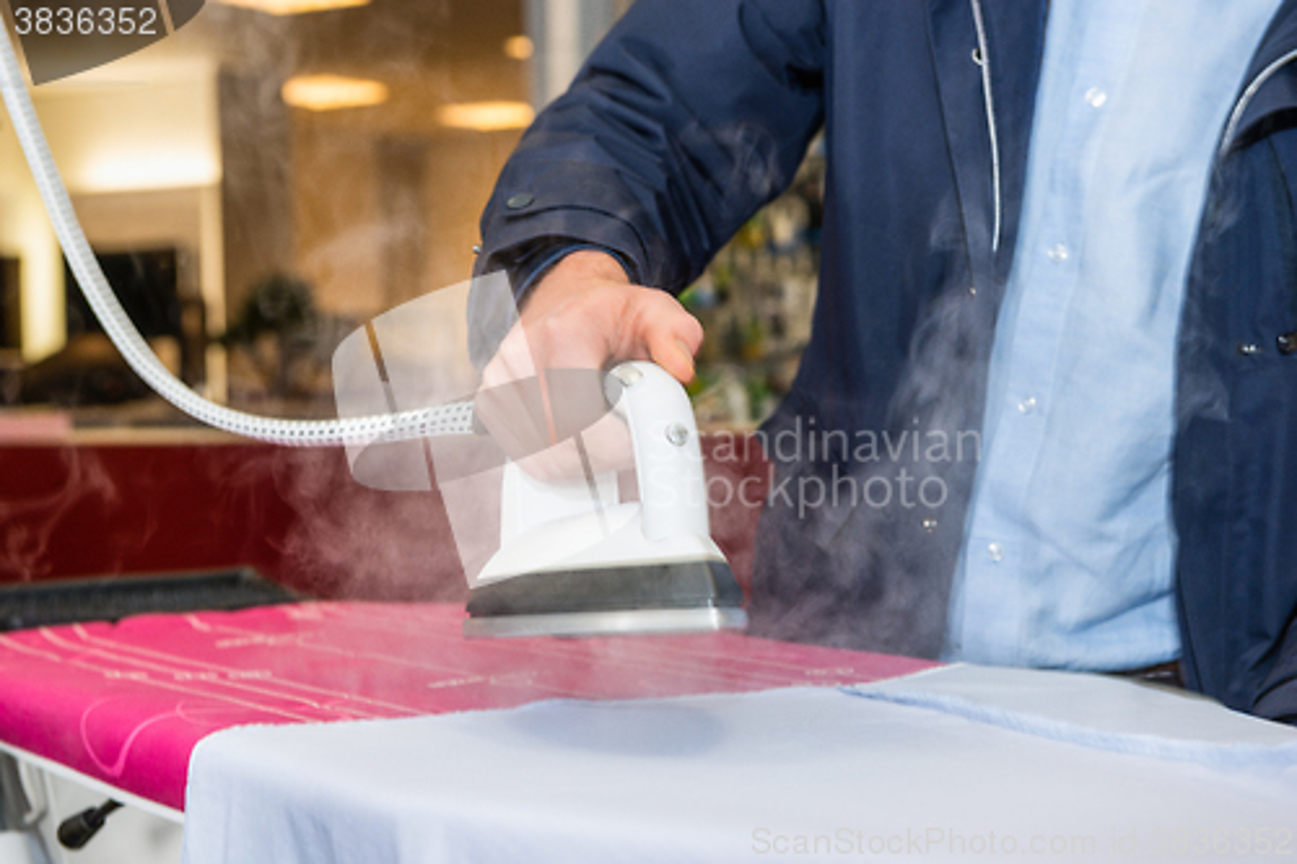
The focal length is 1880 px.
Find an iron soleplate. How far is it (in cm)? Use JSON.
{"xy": [608, 624], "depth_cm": 115.4}
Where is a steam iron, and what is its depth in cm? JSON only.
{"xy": [613, 538], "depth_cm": 119.7}
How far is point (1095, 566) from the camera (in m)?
1.524
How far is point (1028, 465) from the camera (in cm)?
153.7
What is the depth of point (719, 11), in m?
1.658
